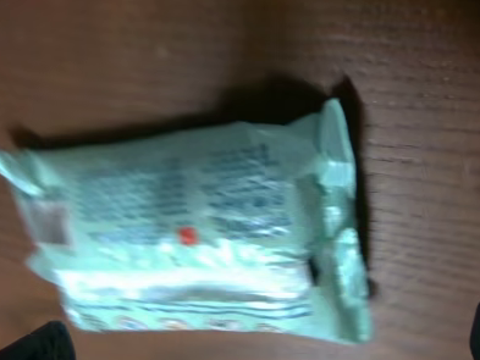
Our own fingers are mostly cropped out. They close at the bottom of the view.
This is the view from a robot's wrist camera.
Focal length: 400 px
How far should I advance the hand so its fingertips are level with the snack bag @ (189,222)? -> approx. 30 millimetres
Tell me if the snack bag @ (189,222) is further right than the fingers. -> no
